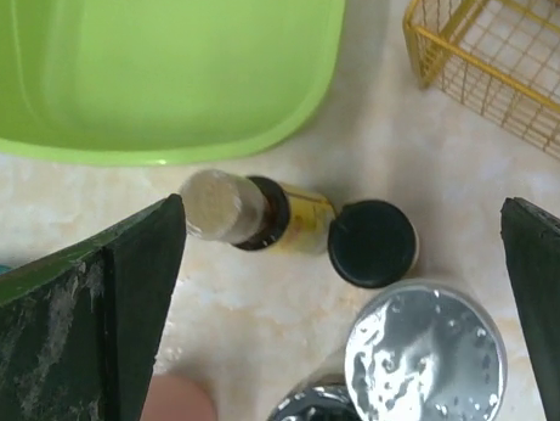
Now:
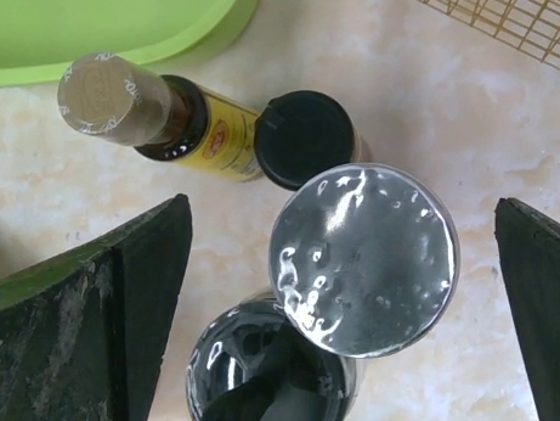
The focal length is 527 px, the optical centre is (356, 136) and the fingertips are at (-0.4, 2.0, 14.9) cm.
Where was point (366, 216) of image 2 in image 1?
[431, 332]
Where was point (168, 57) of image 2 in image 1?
[252, 153]
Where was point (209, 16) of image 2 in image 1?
[291, 121]
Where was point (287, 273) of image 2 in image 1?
[361, 375]
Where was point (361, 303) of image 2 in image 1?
[421, 408]
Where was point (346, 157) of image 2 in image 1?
[408, 262]
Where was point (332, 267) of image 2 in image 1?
[399, 373]
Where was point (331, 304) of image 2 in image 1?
[396, 406]
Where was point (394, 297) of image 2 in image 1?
[450, 406]
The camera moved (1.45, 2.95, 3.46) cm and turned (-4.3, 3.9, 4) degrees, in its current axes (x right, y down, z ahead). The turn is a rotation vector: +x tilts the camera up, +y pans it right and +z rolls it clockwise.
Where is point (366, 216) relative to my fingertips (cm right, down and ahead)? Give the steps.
In image 1: (431, 332)
Lens distortion: small
Corrected for the turn = (431, 332) rotated by (4.3, -3.9, -4) degrees = (405, 283)
Parallax in y = 283 - 216 = 67 px
Pixels from centre = 283 - 136 = 147 px
Depth = (focal length · move down - pixels from centre · move ahead) / parallax = (527 · 2.95 - 147 · 3.46) / 67 = (1554.65 - 508.62) / 67 = 1046.03 / 67 = 15.6 cm
Right of the camera = (x - centre x) · depth / focal length = (366 - 356) · 15.6 / 527 = 0.3 cm
Down from the camera = (y - centre y) · depth / focal length = (216 - 136) · 15.6 / 527 = 2.4 cm
From the fingertips = (right, down, depth) - fingertips = (0.3, 2.4, 15.6) - (-0.4, 2.0, 14.9) = (0.7, 0.4, 0.7) cm
Would the fingertips close on that exact spot? yes
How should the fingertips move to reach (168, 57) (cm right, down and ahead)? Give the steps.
In image 1: (252, 153)
Lens distortion: small
Corrected for the turn = (252, 153) rotated by (4.3, -3.9, -4) degrees = (214, 122)
Parallax in y = 122 - 57 = 65 px
Pixels from centre = 122 - 136 = -14 px
Depth = (focal length · move down - pixels from centre · move ahead) / parallax = (527 · 2.95 - (-14) · 3.46) / 65 = (1554.65 - (-48.44)) / 65 = 1603.09 / 65 = 24.7 cm
Right of the camera = (x - centre x) · depth / focal length = (168 - 356) · 24.7 / 527 = -8.8 cm
Down from the camera = (y - centre y) · depth / focal length = (57 - 136) · 24.7 / 527 = -3.7 cm
From the fingertips = (right, down, depth) - fingertips = (-8.8, -3.7, 24.7) - (-0.4, 2.0, 14.9) = (-8.4, -5.7, 9.8) cm
Would the fingertips close on that exact spot? no
